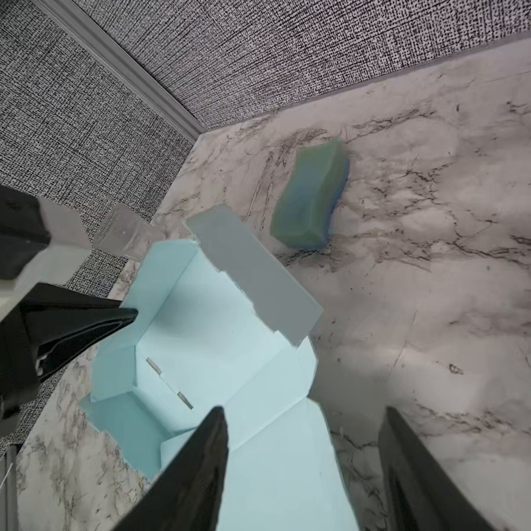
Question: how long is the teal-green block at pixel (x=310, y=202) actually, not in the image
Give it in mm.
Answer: That's around 117 millimeters.

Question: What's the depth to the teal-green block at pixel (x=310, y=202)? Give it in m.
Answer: About 0.297 meters.

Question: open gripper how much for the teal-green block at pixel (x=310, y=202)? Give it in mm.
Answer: Looks like 60 millimeters.

